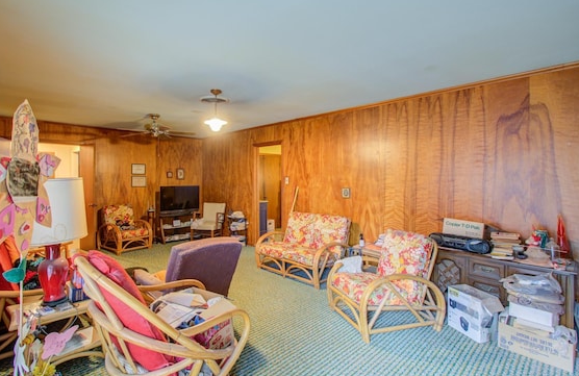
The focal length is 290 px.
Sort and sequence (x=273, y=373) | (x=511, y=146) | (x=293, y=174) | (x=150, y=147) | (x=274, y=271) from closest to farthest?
(x=273, y=373), (x=511, y=146), (x=274, y=271), (x=293, y=174), (x=150, y=147)

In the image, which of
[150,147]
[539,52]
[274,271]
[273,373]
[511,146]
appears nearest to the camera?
[273,373]

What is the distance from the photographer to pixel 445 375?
232 centimetres

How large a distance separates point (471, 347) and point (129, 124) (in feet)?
20.6

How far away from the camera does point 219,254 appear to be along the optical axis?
2.65m

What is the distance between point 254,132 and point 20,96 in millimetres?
3855

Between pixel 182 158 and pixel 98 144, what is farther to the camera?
pixel 182 158

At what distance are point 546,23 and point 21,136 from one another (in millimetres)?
3423

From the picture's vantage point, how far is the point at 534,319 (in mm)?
2642

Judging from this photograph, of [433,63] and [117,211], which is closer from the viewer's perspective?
[433,63]

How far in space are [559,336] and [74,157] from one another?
9085mm

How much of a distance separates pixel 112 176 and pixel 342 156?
16.2ft

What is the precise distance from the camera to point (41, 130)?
5390 millimetres

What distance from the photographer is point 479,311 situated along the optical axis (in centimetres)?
280

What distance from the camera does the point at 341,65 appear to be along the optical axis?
2.91 metres

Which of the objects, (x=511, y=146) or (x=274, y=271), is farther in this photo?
(x=274, y=271)

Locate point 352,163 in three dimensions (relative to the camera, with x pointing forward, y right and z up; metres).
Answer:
(4.76, 0.99, 0.40)

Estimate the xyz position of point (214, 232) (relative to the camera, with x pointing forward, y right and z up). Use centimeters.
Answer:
(669, -174, -102)

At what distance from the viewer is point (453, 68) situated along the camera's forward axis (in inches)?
121

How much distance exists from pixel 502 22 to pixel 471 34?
210 mm

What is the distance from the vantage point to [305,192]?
5.45m

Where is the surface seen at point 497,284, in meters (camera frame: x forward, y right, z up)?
(3.10, 2.07, -0.97)

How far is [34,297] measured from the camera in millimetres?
2493
